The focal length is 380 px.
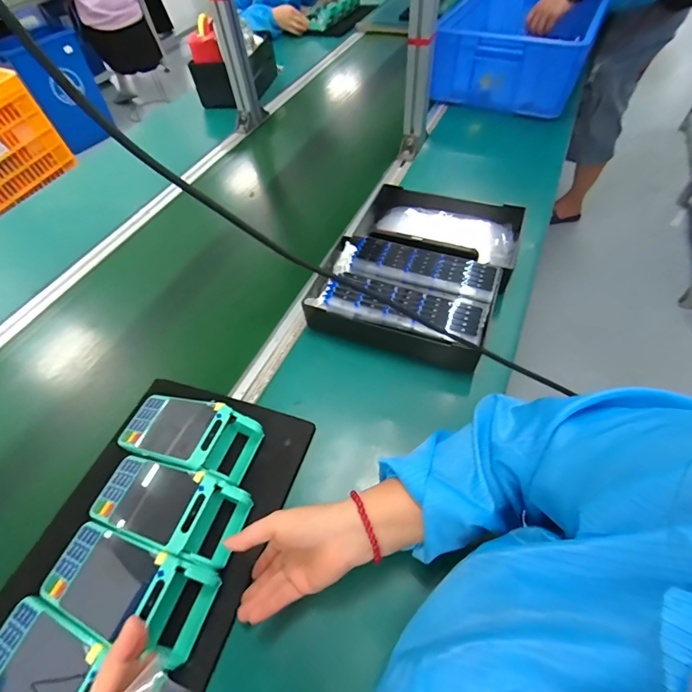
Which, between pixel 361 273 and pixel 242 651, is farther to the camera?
pixel 361 273

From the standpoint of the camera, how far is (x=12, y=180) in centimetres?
128.0

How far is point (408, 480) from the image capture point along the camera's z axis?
1.102 ft

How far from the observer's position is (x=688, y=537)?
168 millimetres

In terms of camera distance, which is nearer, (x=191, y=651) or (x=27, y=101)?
(x=191, y=651)

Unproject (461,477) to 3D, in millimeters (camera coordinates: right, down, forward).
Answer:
(102, 116, 336)

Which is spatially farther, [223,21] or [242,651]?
[223,21]

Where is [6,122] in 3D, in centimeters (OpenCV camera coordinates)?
(-110.0, -72.5, 123.6)

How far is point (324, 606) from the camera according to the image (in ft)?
1.197

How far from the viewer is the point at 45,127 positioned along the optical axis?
1323mm

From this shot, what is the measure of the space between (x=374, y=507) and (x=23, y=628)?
0.348m

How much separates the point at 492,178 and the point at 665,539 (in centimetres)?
86.1

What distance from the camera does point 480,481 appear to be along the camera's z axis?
331 mm

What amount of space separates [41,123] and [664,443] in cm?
183.8

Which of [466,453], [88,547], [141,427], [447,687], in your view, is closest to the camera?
[447,687]

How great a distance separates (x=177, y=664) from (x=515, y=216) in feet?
2.356

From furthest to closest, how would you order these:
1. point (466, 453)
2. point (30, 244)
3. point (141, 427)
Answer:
1. point (30, 244)
2. point (141, 427)
3. point (466, 453)

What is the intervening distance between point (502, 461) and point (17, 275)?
148.0 cm

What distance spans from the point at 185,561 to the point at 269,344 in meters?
0.302

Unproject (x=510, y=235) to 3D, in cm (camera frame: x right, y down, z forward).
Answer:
(27.3, -18.2, 63.3)

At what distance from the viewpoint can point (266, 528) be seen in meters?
0.341

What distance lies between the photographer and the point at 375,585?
1.195 ft

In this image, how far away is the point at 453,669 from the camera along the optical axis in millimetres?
233
